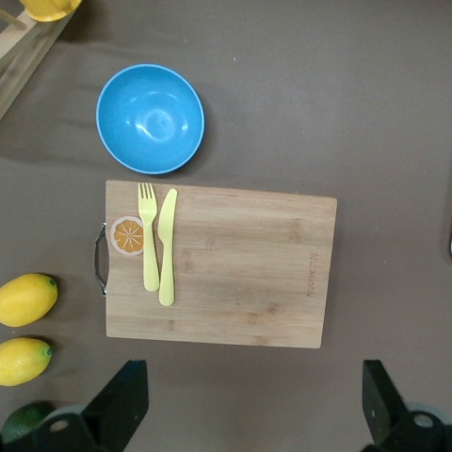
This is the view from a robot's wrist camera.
1. 70 cm: is the wooden board wider than that? Yes or no?
No
2. How far would I have to move to get from the desk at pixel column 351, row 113 to the yellow fork at pixel column 149, row 236 in a straight line? Answer in centimetres. A rough figure will do.
A string stretched from the desk to the yellow fork would measure 34 cm.
